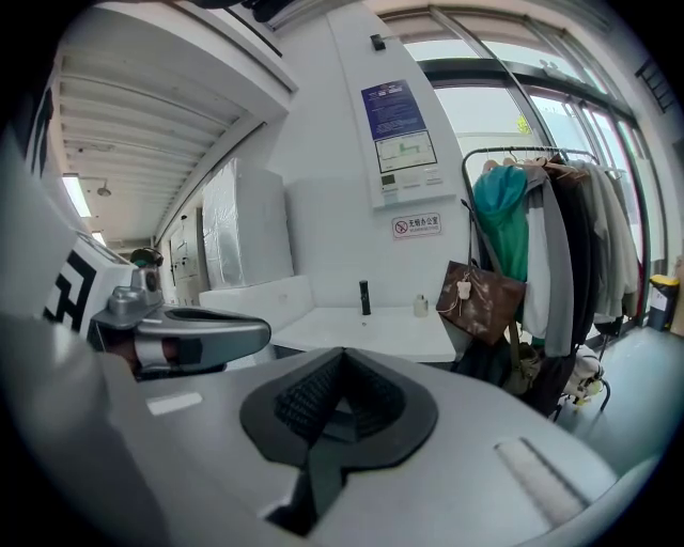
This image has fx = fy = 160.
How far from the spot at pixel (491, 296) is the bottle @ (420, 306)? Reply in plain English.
Close to 0.296 metres.
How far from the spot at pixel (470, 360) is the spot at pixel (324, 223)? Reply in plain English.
Close to 1.040 metres.
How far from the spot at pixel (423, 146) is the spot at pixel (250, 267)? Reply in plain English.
Close to 1.041 metres.
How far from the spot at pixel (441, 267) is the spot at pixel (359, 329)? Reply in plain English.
Close to 0.500 metres.
